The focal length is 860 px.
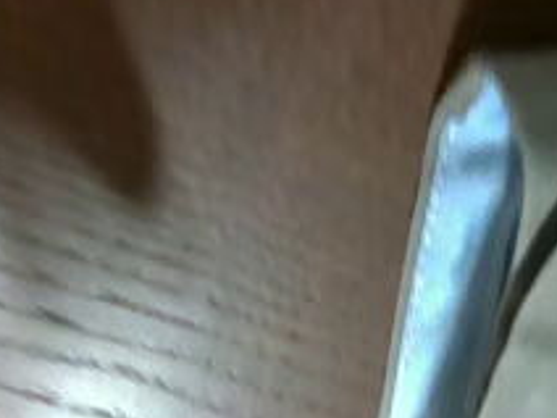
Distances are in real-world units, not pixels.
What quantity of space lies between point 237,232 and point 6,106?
3.4cm

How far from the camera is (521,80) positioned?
12.5 centimetres

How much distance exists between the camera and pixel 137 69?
120mm

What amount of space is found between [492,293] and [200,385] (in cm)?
4.9

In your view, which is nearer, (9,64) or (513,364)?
(9,64)

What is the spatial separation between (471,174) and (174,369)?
0.180ft

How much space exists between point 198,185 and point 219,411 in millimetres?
39

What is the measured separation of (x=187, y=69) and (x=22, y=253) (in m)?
0.034

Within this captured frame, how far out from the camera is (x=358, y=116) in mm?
125

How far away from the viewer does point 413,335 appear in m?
0.140

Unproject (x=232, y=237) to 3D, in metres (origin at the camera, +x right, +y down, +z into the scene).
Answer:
(-0.006, 0.004, 0.131)

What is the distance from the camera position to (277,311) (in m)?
0.137

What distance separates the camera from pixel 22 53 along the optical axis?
0.118 meters

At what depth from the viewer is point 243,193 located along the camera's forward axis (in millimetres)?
128

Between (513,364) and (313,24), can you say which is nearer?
(313,24)

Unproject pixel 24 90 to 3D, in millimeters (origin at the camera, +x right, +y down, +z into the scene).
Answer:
(-31, -15, 120)

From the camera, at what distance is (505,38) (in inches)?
4.82

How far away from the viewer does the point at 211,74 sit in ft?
0.397

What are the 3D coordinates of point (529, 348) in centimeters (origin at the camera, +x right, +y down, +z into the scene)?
(4.2, 2.4, 14.0)
